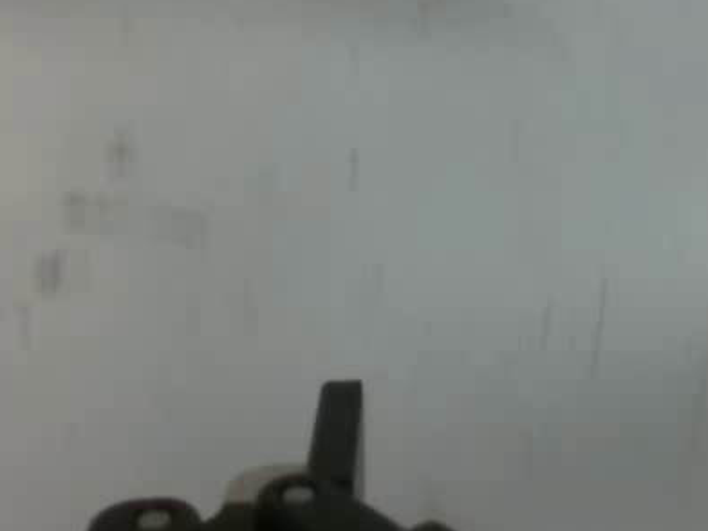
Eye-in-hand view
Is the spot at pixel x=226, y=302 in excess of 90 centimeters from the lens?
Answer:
Nope
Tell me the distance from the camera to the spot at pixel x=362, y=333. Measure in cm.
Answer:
36.6
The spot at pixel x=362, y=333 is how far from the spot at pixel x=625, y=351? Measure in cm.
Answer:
9.4
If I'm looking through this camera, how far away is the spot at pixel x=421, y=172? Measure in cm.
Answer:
36.8
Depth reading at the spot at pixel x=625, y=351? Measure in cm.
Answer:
38.1
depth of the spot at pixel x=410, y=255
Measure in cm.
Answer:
36.8
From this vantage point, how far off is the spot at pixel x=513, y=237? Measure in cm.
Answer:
37.3
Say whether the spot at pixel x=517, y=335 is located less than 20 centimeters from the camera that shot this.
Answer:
Nope
